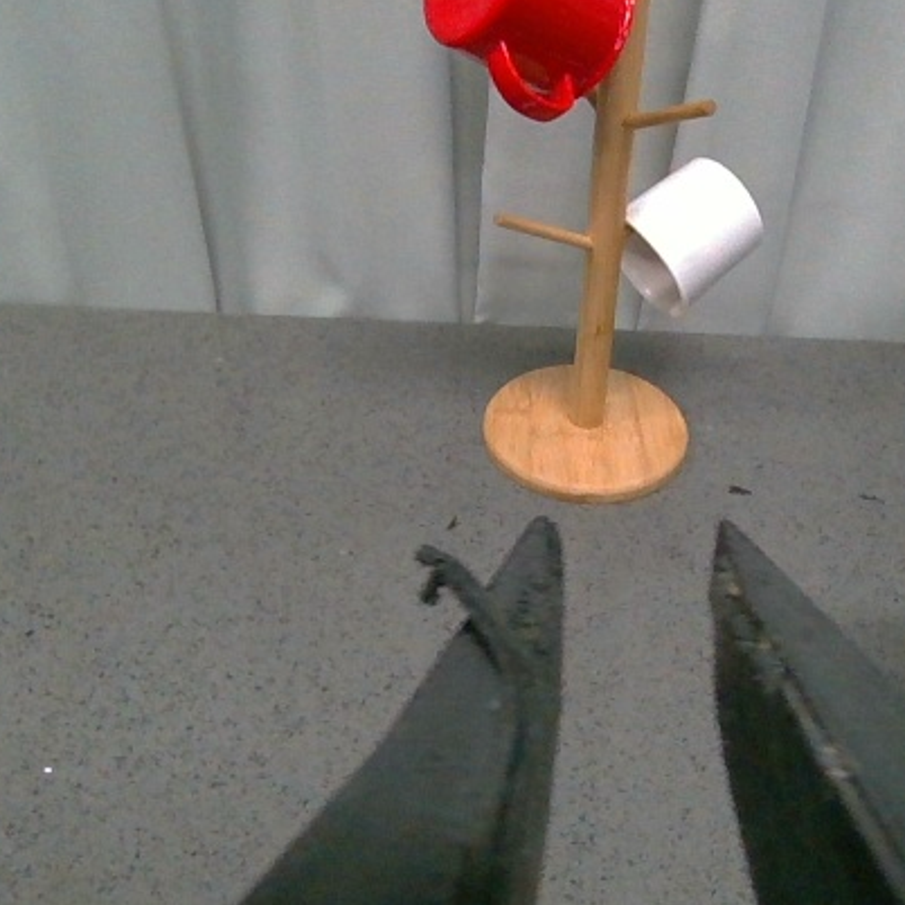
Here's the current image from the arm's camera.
Determine if the end effector, advanced 0.7 metres along its pointing direction, would still be short of the cup at <694, 223>. (yes/no)
=> no
Gripper needs to go left or right to reach the cup at <694, 223>?
=> right
